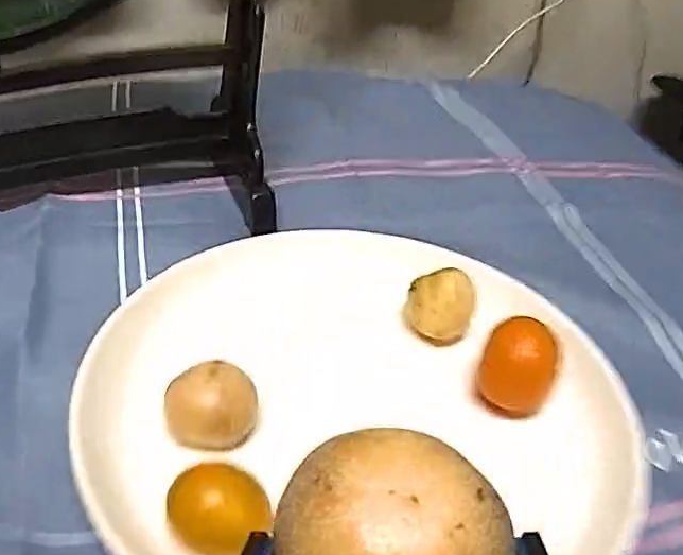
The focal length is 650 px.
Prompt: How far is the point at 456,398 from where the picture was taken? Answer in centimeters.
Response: 31.8 centimeters

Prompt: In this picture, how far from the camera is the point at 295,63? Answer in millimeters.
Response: 1106 millimeters

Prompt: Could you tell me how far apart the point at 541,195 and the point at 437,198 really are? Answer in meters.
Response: 0.086 meters

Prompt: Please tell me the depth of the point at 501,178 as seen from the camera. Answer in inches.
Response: 19.7 inches

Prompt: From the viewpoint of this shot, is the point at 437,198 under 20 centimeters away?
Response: No

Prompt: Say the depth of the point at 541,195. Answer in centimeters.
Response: 48.8 centimeters

